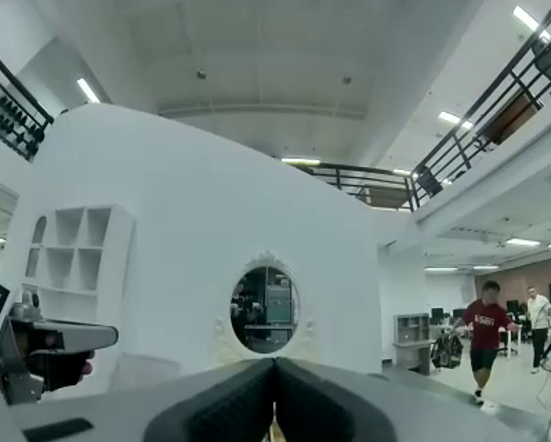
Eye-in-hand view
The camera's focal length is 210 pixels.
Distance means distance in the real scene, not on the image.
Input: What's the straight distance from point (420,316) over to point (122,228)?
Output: roughly 5.33 metres
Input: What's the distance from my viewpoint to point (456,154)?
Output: roughly 2.66 metres
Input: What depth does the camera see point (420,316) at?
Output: roughly 3.71 metres
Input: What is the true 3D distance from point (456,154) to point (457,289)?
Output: roughly 4.31 metres
